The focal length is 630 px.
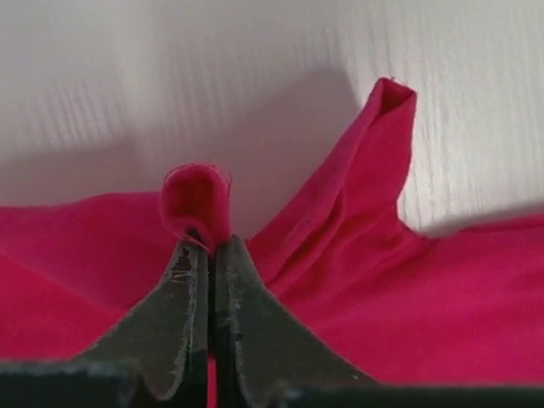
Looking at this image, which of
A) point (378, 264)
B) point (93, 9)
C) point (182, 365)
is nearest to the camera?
point (182, 365)

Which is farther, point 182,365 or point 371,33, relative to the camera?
point 371,33

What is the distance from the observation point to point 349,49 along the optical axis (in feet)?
0.72

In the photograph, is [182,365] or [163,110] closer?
[182,365]

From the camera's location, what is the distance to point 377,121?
217 mm

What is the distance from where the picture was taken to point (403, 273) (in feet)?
0.79

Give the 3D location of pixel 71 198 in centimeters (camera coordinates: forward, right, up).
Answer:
(22.0, -7.3, 0.2)

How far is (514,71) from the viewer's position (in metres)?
0.23

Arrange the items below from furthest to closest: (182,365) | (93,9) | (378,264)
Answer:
(378,264), (93,9), (182,365)

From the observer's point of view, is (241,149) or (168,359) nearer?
(168,359)

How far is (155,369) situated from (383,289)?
0.577 feet

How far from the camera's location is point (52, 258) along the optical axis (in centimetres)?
20.5

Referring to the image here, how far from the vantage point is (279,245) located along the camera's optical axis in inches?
8.71

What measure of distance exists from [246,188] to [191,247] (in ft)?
0.32

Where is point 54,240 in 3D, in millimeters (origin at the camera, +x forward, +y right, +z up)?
(206, -74, -12)

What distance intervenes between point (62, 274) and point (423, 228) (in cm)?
13.2

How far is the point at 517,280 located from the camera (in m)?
0.25

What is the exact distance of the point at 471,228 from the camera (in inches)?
9.53

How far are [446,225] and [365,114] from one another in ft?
0.19

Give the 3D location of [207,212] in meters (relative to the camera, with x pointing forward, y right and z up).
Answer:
(0.159, -0.017, -0.002)

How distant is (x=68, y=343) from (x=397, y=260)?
0.412 ft

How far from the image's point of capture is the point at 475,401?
3.5cm
